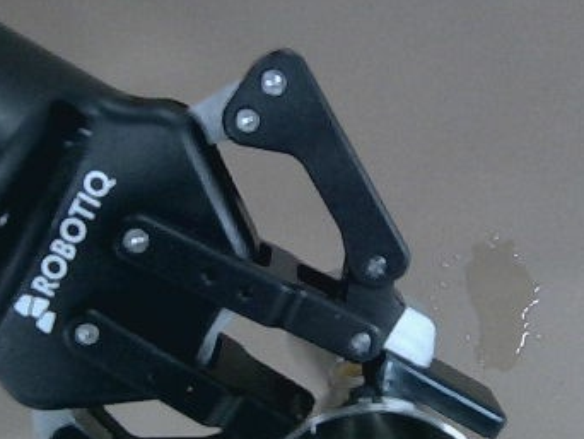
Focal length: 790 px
camera-to-spot at pixel 4,180 distance:
0.171 m
the spot at pixel 444,14 z distance from camera:
0.391 m
the spot at pixel 24,354 distance to camera:
0.192 m
the spot at pixel 265,421 z-depth:
0.194 m
the spot at pixel 70,385 depth:
0.194 m
larger camera distance the spot at pixel 188,306 or the spot at pixel 514,328:
The spot at pixel 514,328
